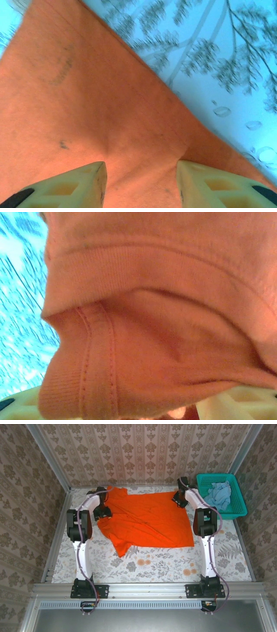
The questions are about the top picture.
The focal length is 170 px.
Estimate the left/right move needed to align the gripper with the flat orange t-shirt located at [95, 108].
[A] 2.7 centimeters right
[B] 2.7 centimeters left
B
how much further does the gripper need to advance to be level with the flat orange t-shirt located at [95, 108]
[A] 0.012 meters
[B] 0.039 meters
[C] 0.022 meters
C
